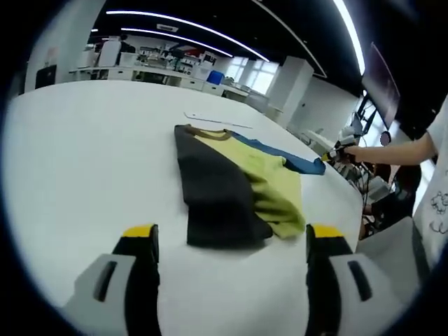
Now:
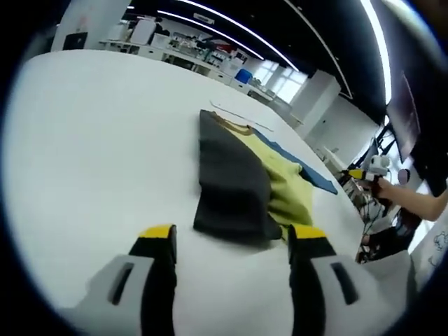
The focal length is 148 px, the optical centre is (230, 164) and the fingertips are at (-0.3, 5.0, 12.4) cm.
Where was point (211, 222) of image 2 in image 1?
[202, 235]
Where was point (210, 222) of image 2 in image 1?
[202, 235]
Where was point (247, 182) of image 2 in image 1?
[228, 191]
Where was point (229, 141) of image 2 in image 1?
[205, 152]
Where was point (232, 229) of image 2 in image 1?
[222, 238]
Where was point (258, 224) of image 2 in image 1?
[246, 227]
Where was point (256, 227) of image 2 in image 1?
[245, 230]
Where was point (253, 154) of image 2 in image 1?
[229, 161]
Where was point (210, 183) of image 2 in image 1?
[194, 199]
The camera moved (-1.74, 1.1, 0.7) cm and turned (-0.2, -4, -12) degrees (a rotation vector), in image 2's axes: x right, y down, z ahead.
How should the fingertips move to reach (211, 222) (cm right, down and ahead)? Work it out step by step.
Same point in image 1: (202, 235)
Lens distortion: too large to triangulate
Depth by eye ~ 14.1 cm
Right of the camera ~ -2.0 cm
Down from the camera ~ 5.9 cm
From the fingertips = (right, down, depth) - fingertips = (-2.0, 5.9, 14.1) - (-0.3, 5.0, 12.4) = (-1.7, 0.9, 1.7) cm
Would closing now pinch that exact spot? no
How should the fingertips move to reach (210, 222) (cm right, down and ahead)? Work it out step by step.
Same point in image 1: (202, 235)
Lens distortion: too large to triangulate
Depth by eye ~ 14.1 cm
Right of the camera ~ -2.0 cm
Down from the camera ~ 5.9 cm
From the fingertips = (right, down, depth) - fingertips = (-2.0, 5.9, 14.1) - (-0.3, 5.0, 12.4) = (-1.7, 0.9, 1.7) cm
Would closing now pinch that exact spot? no
